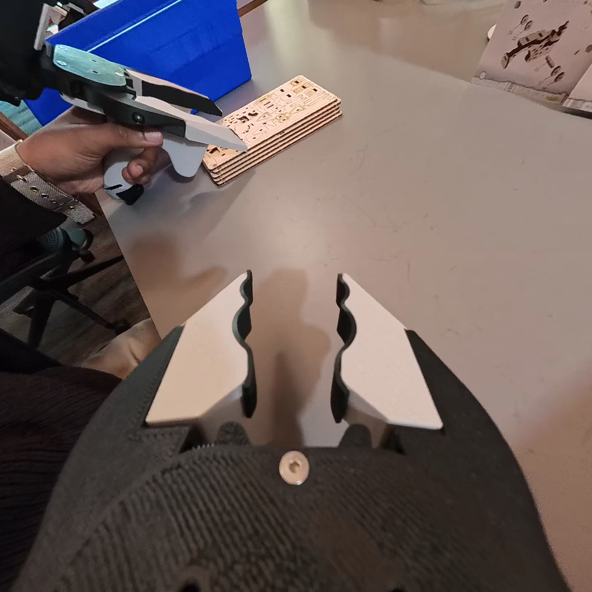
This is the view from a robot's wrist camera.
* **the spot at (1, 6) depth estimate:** 16.1 cm.
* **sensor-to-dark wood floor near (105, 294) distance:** 127.1 cm.
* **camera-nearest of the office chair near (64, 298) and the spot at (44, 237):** The spot at (44, 237).
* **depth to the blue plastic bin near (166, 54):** 31.0 cm.
